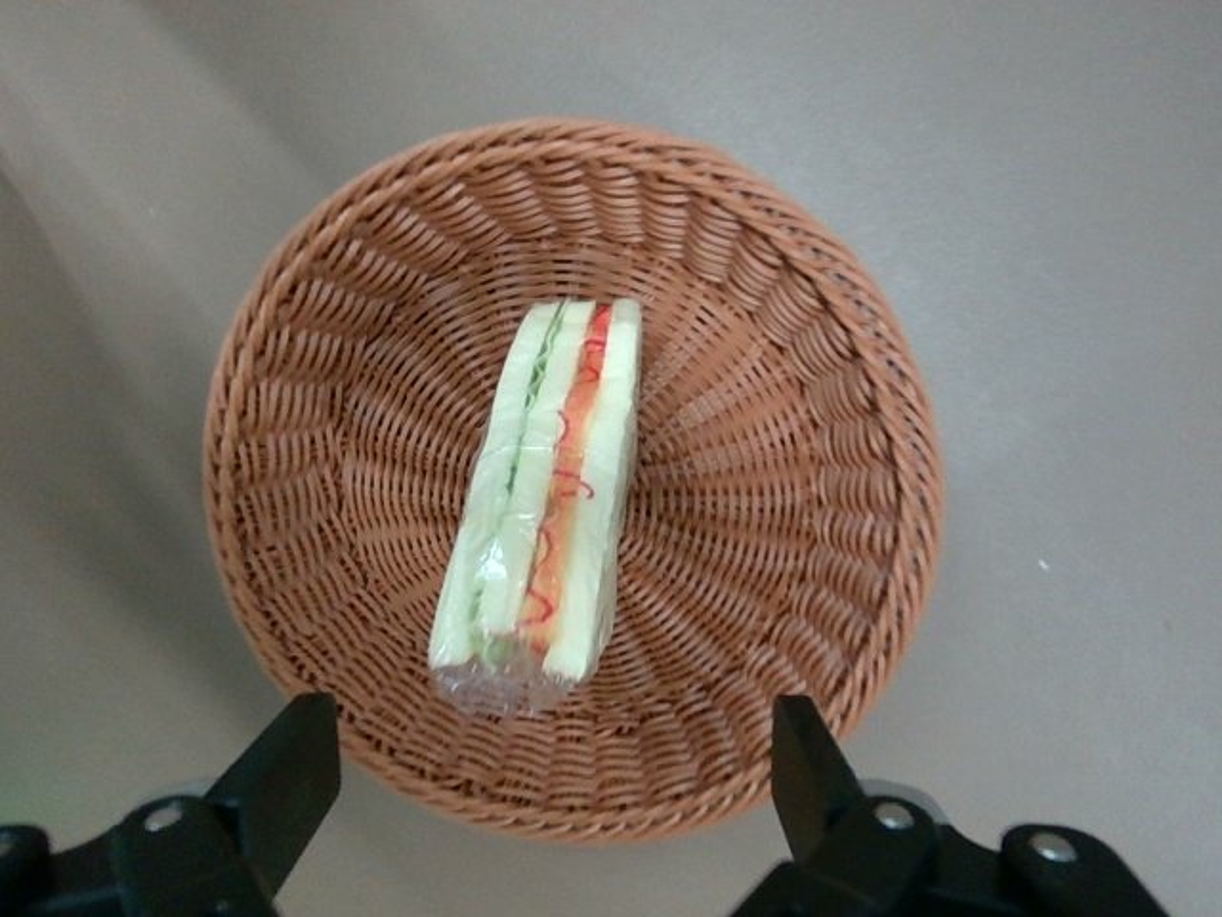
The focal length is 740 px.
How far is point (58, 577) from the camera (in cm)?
38.2
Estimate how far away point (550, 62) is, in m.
0.30
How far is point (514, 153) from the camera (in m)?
0.26
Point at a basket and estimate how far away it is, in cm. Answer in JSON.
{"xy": [785, 381], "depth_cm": 31.1}
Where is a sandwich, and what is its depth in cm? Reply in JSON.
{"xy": [547, 495], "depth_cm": 24.5}
